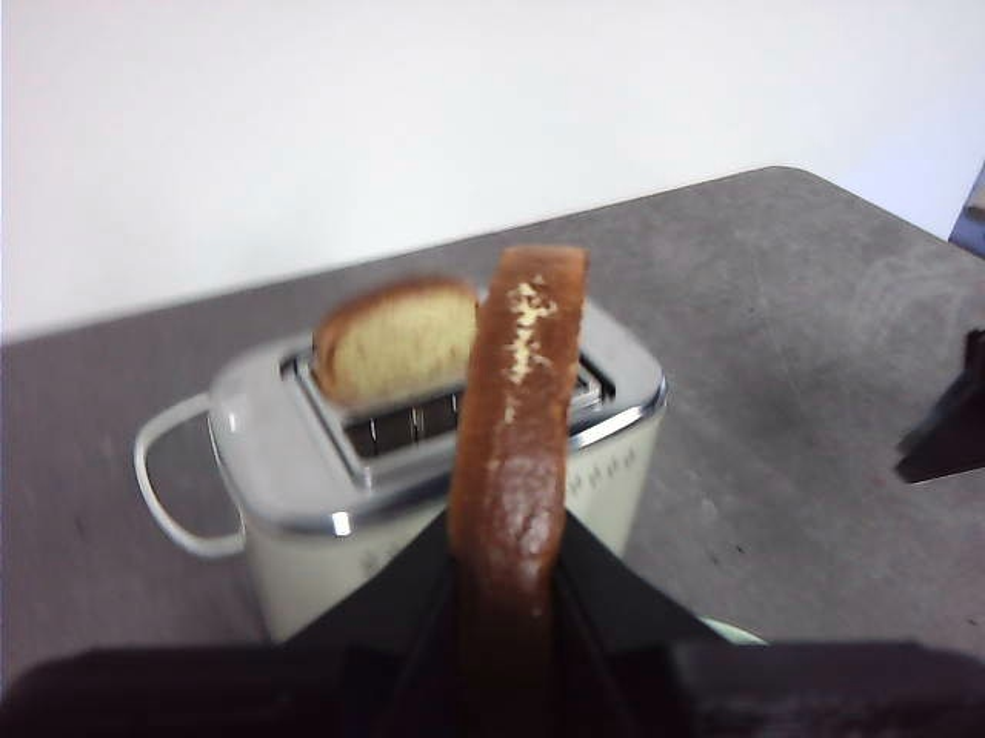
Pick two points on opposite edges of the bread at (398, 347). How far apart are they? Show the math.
Physical size ≈ 6.4 cm
Edge pixels: (383, 287), (410, 394)
Apparent size = √((410 - 383)² + (394 - 287)²) = 110 px
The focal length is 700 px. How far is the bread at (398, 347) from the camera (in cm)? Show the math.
Distance from the camera = focal length · physical size / apparent size = 700 · 6.4 / 110 = 40.7 cm
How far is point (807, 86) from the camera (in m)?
1.079
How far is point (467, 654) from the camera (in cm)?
10.0
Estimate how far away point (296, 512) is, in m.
0.329
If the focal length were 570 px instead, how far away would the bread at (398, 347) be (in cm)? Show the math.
Distance from the camera = focal length · physical size / apparent size = 570 · 6.4 / 110 = 33.2 cm
